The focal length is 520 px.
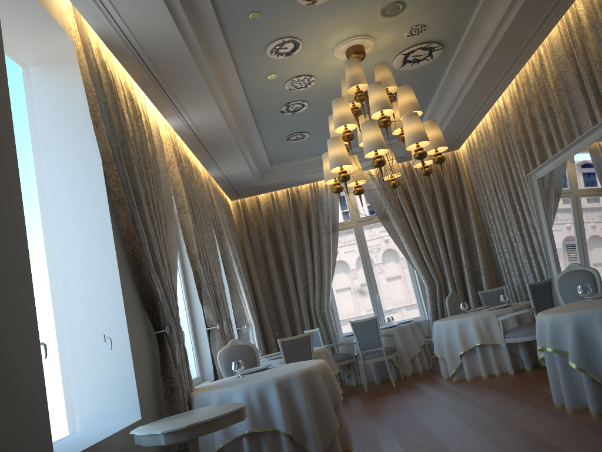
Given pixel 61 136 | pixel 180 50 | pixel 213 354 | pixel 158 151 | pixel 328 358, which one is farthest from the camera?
pixel 328 358

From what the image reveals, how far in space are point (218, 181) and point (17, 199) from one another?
6.49m

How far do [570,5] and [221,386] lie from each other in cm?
563

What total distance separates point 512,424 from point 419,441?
813 mm

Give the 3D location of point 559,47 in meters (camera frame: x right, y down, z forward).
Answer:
(3.33, -2.30, 6.73)

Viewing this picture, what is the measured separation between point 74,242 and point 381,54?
14.3ft

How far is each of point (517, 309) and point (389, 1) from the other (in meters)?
4.35

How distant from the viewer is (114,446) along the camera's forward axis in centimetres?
365

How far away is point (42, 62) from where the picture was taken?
15.8 ft

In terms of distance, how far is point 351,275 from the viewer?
17.5 m

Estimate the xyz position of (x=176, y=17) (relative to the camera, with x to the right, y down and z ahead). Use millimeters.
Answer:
(-1119, -1870, 4691)

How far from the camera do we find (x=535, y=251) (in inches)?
343

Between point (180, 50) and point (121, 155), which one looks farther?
point (180, 50)

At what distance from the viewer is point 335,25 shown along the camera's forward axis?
5780mm

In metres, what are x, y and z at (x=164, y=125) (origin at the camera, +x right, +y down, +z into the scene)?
(-1.80, -1.33, 6.86)

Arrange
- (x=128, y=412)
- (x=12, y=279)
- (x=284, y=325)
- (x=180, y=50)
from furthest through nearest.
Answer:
(x=284, y=325) → (x=180, y=50) → (x=128, y=412) → (x=12, y=279)

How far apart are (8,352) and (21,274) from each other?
48 centimetres

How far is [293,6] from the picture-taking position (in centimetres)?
527

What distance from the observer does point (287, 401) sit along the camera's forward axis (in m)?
4.57

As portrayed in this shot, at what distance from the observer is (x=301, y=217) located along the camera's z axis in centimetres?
1095

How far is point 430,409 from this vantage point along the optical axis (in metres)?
5.81

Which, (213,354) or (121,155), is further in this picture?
(213,354)

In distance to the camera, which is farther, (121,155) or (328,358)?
(328,358)
